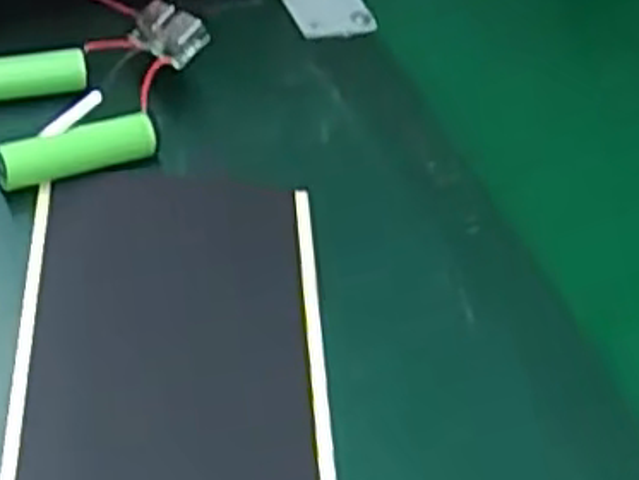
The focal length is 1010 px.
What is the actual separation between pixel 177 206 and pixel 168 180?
13 millimetres

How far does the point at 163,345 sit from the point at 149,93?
113 mm

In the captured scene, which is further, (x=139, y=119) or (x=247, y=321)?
(x=247, y=321)

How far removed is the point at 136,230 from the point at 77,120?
0.173ft

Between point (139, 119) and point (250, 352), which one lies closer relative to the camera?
point (139, 119)

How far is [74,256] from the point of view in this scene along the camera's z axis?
42.0 cm

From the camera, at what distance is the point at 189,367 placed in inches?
18.13

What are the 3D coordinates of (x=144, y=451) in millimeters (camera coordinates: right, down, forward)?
(-80, 98, 466)

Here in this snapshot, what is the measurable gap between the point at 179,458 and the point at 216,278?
9.0 centimetres

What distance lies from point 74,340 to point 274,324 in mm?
90

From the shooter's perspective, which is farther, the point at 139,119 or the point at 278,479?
the point at 278,479

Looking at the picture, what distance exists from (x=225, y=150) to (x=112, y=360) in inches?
4.28

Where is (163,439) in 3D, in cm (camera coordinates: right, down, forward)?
(-7.2, 9.2, 46.7)

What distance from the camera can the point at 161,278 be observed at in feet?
1.44

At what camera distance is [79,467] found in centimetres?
46.1

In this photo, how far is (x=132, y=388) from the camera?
0.46 m

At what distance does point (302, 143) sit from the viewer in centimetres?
44.5

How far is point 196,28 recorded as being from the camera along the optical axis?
1.370 feet

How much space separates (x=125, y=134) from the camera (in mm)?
409

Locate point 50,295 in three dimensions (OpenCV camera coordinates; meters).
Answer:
(-0.115, 0.025, 0.426)

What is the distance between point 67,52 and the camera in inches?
16.80
